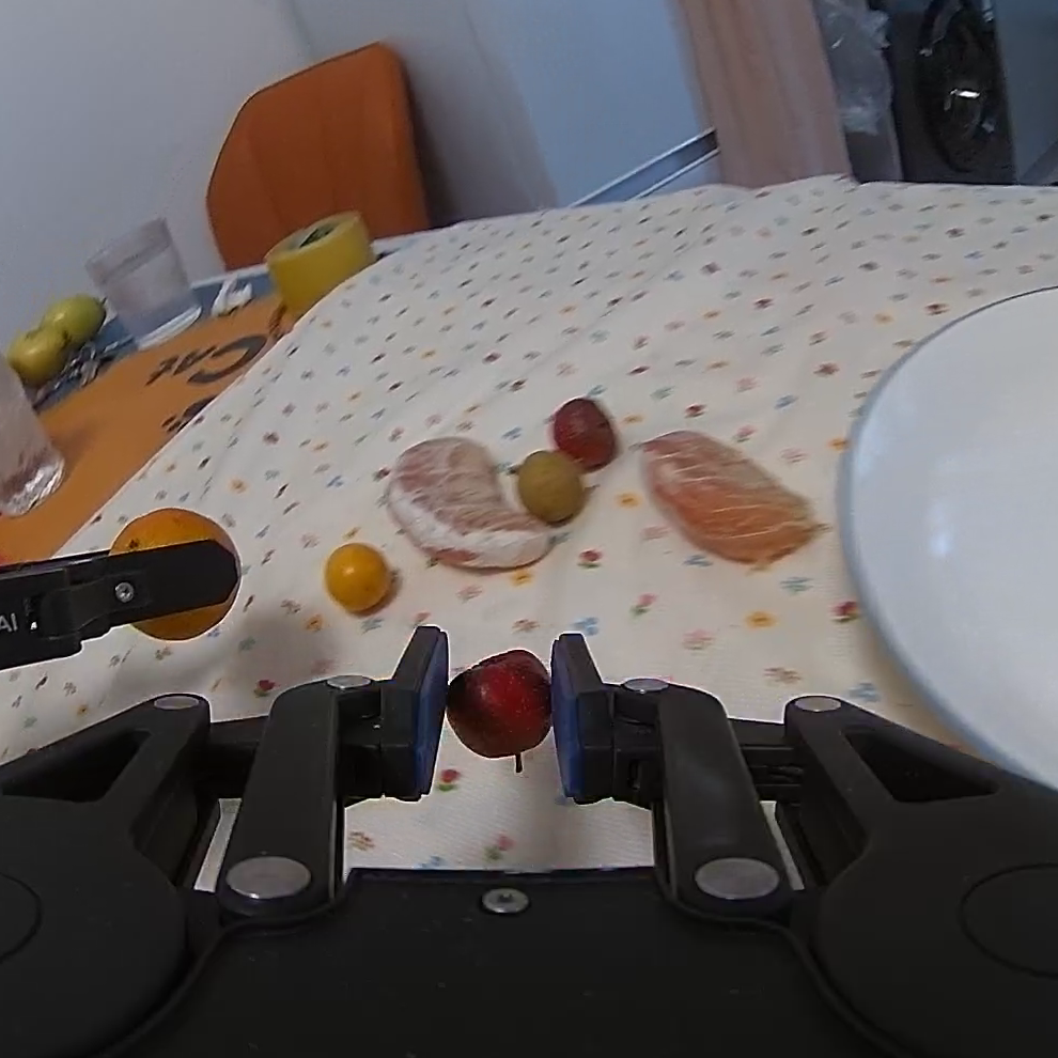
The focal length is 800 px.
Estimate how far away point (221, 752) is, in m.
0.085
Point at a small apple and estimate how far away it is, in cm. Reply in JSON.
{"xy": [501, 701], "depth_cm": 12.3}
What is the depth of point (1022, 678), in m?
0.164
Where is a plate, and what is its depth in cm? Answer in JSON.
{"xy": [1017, 629], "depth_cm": 17.6}
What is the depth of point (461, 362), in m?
0.420
